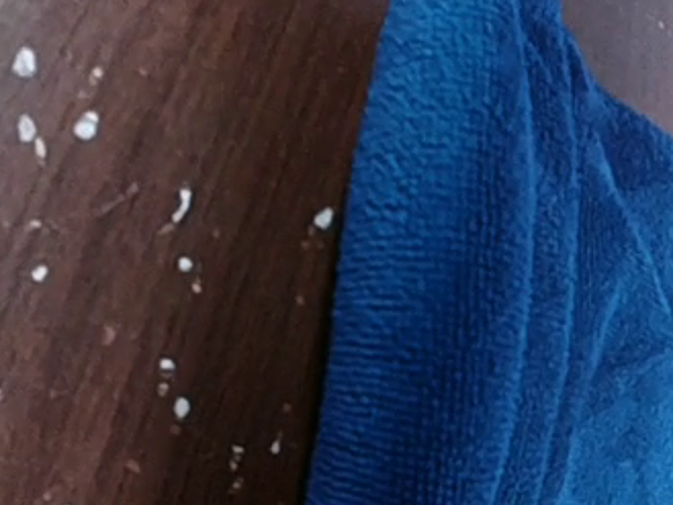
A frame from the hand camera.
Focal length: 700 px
Query: Looking at this photo, what's the depth of the surface at (76, 115)?
Result: 0.095 m
Query: how far is it the surface at (453, 246) to the surface at (367, 328)
Result: 0.016 m
Query: How far is the surface at (99, 131) from where the picture was taken?
Result: 0.096 m
Query: The surface at (453, 246) is how far from the camera?
Result: 0.084 m
Query: Determine whether the surface at (76, 213) is located at a distance greater than 0.039 m from the camera. Yes or no?
Result: yes
Query: Work out how far the surface at (76, 115) is from the surface at (99, 131).
Result: 0.004 m
Query: Check whether the distance from the camera to the surface at (367, 328) is below 0.06 m. Yes or no?
Result: no
